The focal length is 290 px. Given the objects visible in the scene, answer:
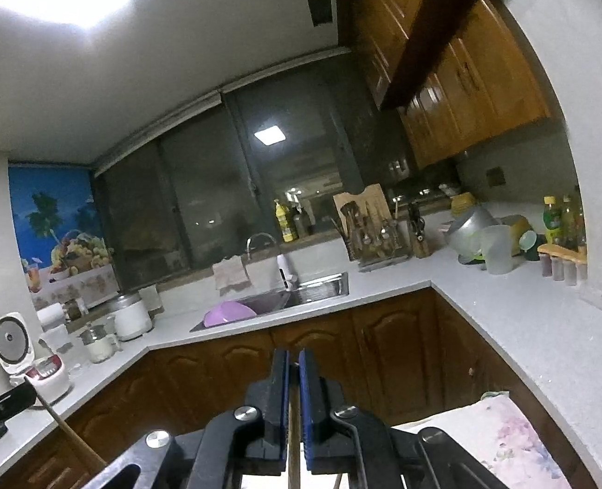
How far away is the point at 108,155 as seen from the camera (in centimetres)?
195.0

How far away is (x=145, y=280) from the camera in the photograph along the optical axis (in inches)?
80.85

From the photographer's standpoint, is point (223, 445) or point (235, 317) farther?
point (235, 317)

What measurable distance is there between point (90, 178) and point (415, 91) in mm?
2490

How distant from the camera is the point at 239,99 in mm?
1831

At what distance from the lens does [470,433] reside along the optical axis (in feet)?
1.089

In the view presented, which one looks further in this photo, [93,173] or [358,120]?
[93,173]

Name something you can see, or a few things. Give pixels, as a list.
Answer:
- rice cooker [13, 343]

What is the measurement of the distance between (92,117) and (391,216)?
2001 millimetres

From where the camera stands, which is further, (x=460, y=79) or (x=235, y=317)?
(x=235, y=317)

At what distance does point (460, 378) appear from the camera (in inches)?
32.38

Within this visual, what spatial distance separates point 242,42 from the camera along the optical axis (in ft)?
4.472

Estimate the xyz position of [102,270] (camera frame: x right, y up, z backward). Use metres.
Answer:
(-1.582, -0.158, -1.880)

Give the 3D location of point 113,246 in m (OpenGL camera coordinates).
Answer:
(-1.582, 0.031, -2.053)

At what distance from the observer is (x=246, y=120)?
184.5cm

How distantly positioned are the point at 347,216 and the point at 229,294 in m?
0.895

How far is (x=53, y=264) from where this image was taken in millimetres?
1410

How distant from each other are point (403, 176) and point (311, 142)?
0.626m
